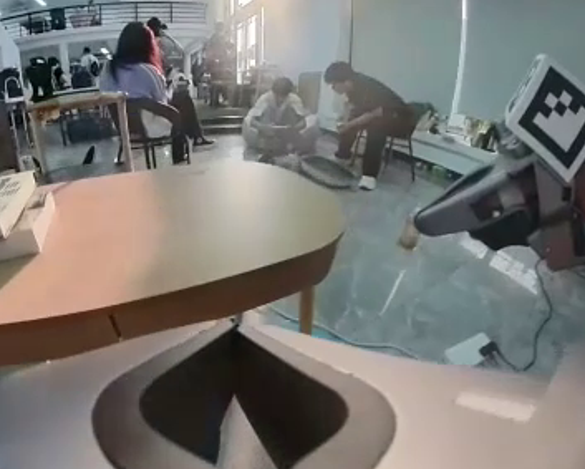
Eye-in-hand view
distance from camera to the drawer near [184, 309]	32 cm
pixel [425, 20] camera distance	225 cm
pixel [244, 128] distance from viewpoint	267 cm
